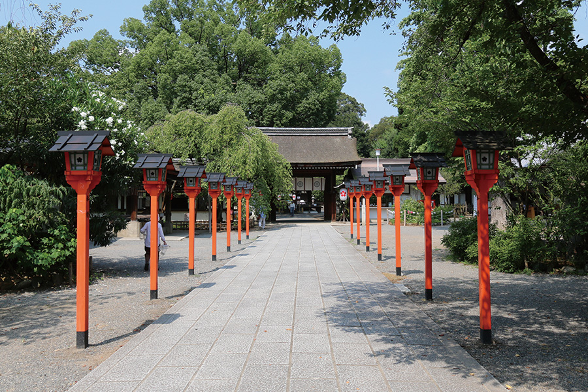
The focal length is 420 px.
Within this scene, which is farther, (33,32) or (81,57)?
(81,57)

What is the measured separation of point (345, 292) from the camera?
782 cm

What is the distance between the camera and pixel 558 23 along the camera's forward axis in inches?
205

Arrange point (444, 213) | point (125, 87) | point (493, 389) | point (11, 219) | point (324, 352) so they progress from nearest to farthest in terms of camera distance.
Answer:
point (493, 389), point (324, 352), point (11, 219), point (444, 213), point (125, 87)

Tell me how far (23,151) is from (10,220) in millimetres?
1757

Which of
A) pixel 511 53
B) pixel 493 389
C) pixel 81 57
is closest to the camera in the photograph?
pixel 493 389

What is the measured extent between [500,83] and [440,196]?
30.0 metres

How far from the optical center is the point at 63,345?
507cm

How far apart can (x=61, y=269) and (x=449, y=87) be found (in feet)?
32.8

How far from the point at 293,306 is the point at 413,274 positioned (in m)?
4.46

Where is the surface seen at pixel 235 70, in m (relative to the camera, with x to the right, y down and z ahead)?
(-5.30, -11.35, 38.25)

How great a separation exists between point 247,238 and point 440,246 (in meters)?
8.65

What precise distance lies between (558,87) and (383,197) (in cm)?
3156

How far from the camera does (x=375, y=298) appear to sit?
732cm

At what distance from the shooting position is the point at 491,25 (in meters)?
5.47

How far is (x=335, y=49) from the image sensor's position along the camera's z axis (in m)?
41.2

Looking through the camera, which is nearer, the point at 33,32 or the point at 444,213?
the point at 33,32

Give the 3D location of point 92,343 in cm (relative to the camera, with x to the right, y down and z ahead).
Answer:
(-243, 179, 509)

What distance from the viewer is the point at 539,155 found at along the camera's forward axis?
10.6 metres

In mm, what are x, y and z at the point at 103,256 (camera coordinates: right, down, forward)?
(-6096, 1934, 13500)

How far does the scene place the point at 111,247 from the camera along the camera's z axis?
54.0ft

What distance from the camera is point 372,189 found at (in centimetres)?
1433

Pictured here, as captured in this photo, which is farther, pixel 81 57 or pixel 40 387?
pixel 81 57
